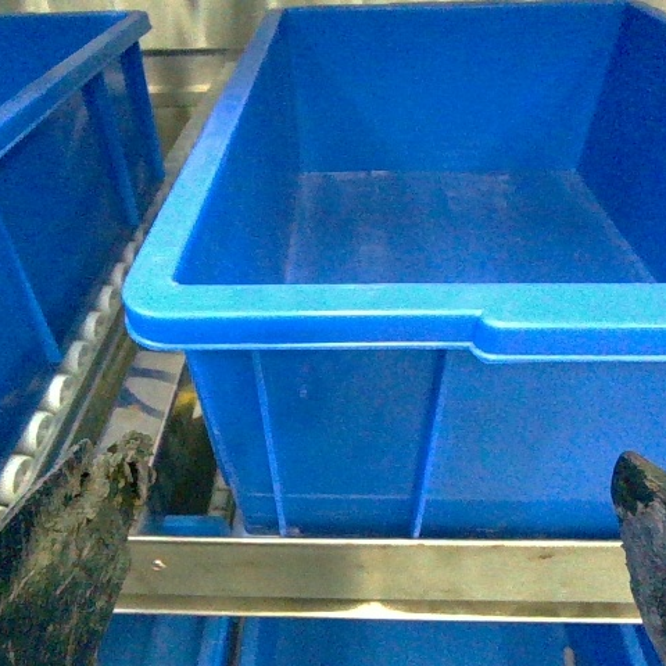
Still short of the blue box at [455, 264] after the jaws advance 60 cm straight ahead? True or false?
False

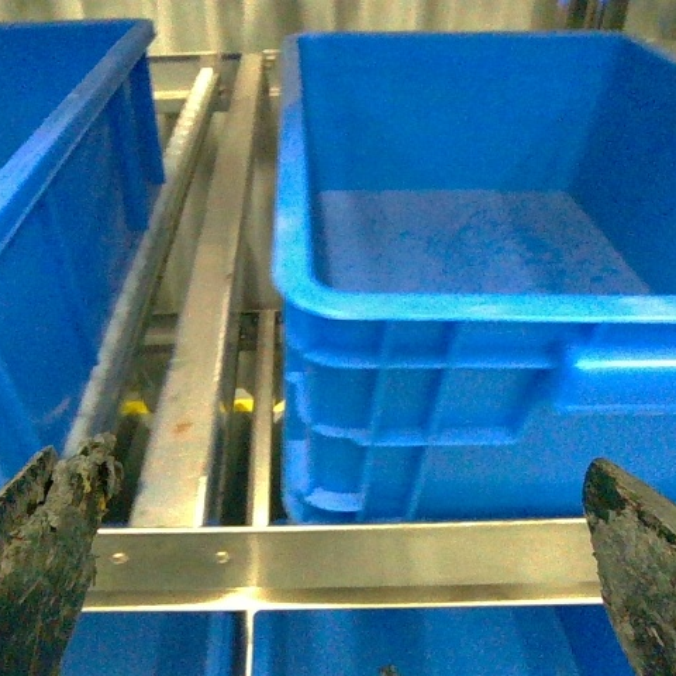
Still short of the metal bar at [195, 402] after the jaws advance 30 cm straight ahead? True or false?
False

